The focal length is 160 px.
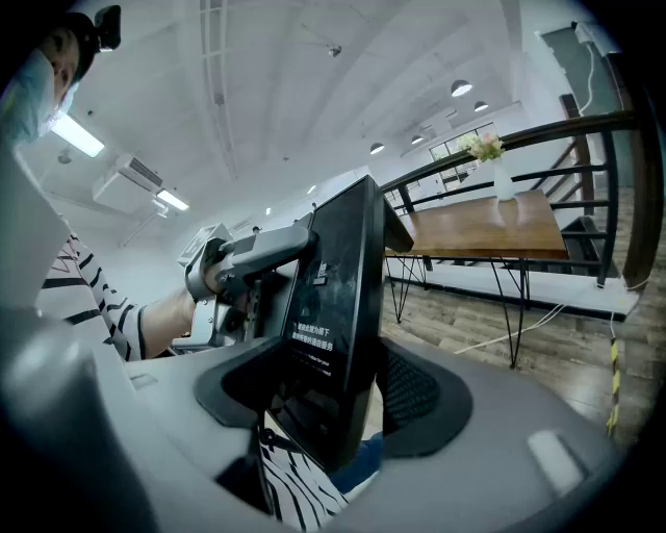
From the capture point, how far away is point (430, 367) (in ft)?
0.207

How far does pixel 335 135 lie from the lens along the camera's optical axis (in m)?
4.922

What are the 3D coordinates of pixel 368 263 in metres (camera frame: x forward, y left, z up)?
(0.106, -0.026, 0.001)

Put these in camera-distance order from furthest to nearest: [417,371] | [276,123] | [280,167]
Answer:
[280,167]
[276,123]
[417,371]

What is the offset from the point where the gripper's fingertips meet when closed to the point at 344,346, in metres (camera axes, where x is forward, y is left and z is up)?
(-0.012, -0.016, 0.001)

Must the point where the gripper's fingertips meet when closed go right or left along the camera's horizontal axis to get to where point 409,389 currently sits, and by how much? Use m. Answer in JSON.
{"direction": "right", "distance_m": 0.050}

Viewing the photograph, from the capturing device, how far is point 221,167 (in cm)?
383.3

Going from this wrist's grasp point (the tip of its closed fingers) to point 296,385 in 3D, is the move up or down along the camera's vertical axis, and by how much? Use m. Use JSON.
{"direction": "down", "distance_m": 0.040}

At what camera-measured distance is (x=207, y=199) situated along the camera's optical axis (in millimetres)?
4334

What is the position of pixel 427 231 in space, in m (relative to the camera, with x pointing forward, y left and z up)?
(0.924, -0.624, 0.216)

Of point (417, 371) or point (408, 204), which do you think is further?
point (408, 204)

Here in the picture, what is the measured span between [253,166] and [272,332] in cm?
611.2

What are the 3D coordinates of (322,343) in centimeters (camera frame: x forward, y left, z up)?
(10.2, 0.6, -5.4)

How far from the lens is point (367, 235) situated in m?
0.110

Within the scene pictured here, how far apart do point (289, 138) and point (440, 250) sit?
5862mm

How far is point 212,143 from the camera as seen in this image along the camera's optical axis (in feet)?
9.417

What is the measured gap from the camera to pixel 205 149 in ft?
9.476

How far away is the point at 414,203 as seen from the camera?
5.001 feet

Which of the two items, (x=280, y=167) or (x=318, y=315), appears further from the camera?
(x=280, y=167)

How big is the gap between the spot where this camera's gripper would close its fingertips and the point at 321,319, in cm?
1.5

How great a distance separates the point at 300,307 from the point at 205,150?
528.0cm

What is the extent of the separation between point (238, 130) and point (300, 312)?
5299mm

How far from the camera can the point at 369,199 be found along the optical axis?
0.386 ft

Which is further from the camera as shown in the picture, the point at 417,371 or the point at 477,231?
the point at 477,231

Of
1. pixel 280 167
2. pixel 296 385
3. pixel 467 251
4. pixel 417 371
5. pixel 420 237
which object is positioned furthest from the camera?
pixel 280 167

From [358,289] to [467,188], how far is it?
1658mm

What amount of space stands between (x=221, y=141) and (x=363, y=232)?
5.241 meters
